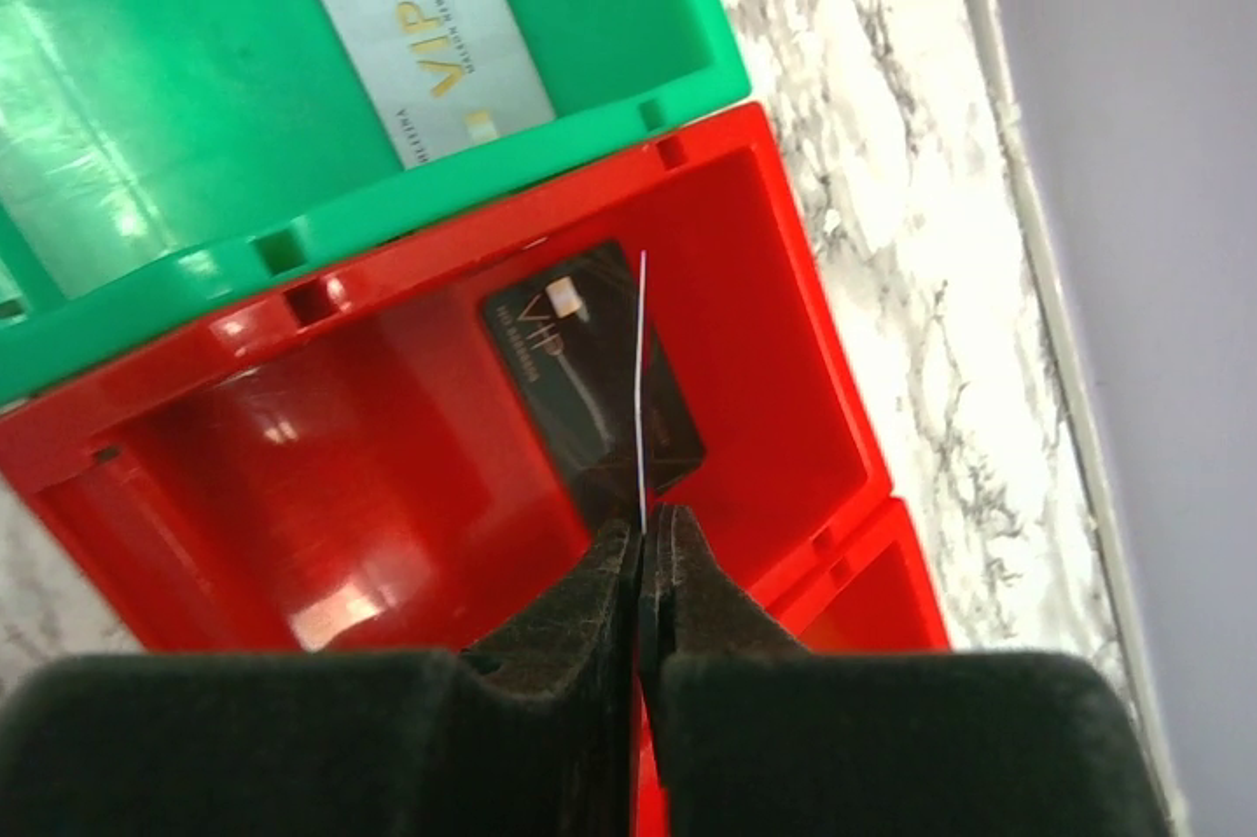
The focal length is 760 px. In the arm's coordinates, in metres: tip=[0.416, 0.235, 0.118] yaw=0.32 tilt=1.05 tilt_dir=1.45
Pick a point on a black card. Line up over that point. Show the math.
Black card: at (560, 317)
Where the gripper would land: (466, 490)
Offset right in the image ~ 0.029 m
Offset up in the image ~ 0.055 m
Image right, in the arm's axes = (cos(yaw), sin(yaw)) = (cos(0.32), sin(0.32)) = (0.949, 0.315)
Image up, in the arm's axes = (-sin(yaw), cos(yaw)) = (-0.315, 0.949)
Move = offset right * image right + offset up * image up = 0.029 * (0.949, 0.315) + 0.055 * (-0.315, 0.949) = (0.010, 0.061) m
Target = tip + move = (0.416, 0.235) + (0.010, 0.061) = (0.426, 0.296) m
Length of the move = sqrt(0.010**2 + 0.061**2) = 0.062 m
Lined up to begin with (within 0.02 m)? 0.062 >= 0.02, so no
